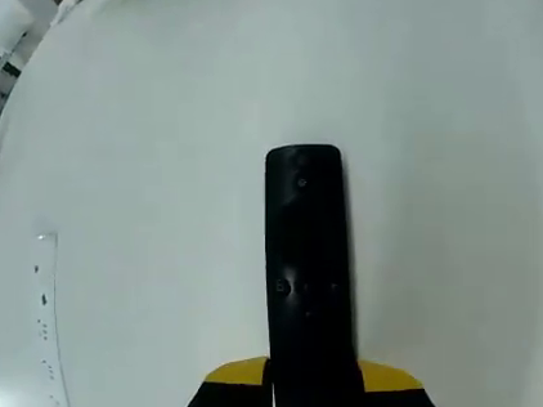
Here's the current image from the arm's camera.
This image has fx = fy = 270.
Out of the spot at pixel (209, 383) and the spot at pixel (131, 311), the one further from the camera is the spot at pixel (131, 311).
From the viewpoint of this photo, the spot at pixel (274, 323) is 10.7 cm away.
The distance from the camera to the spot at pixel (421, 27) comes out to 15.4 cm.
Measured from the camera, the spot at pixel (138, 229) is 16.9 cm away.
